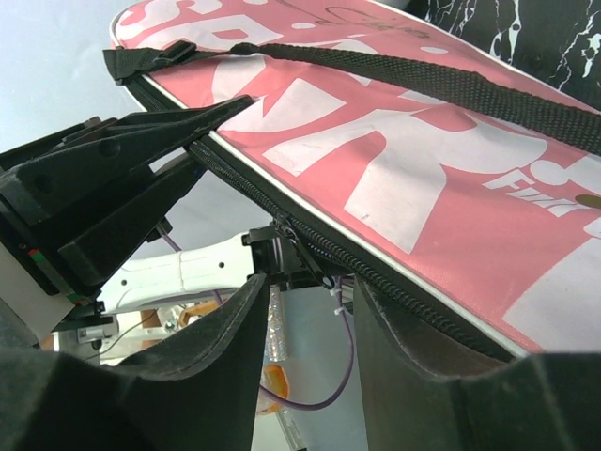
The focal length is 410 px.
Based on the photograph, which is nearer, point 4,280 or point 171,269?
point 4,280

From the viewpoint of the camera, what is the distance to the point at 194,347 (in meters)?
0.08

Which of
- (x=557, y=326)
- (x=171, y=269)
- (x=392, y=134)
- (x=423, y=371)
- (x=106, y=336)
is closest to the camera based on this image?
(x=423, y=371)

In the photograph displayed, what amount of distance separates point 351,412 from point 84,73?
625 millimetres

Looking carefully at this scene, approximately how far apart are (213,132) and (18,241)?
3.85 inches

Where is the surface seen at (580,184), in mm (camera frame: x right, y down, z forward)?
(128, -19, 179)

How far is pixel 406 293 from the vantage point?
5.58 inches

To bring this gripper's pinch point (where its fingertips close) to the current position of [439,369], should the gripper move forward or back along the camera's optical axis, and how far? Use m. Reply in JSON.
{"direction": "back", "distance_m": 0.084}

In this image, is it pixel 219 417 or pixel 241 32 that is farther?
pixel 241 32

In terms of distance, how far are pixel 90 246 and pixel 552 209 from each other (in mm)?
200

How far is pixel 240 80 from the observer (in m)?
0.23

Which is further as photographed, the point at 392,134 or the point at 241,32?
the point at 241,32

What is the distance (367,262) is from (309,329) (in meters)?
0.60

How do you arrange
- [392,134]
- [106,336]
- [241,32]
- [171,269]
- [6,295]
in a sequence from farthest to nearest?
[106,336] > [171,269] > [241,32] > [392,134] > [6,295]

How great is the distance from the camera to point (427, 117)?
0.692ft

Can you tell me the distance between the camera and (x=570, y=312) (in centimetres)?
13.0

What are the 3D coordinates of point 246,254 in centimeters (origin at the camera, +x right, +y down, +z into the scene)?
(-6.1, 3.3, 46.4)

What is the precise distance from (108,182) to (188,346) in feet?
0.44

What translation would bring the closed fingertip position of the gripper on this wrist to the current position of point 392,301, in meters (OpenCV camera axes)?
(0.022, 0.000, -0.036)

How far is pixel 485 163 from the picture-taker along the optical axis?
0.19 metres

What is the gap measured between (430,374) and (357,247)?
0.10 metres

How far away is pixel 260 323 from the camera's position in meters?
0.12

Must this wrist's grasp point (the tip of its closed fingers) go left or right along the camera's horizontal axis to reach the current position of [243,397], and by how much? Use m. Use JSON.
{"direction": "left", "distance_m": 0.017}

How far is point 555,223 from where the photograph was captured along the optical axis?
15.8cm

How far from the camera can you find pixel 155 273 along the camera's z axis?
480mm

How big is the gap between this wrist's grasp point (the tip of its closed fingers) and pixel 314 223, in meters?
0.03

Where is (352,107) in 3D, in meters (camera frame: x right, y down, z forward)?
(0.028, -0.062, 0.214)
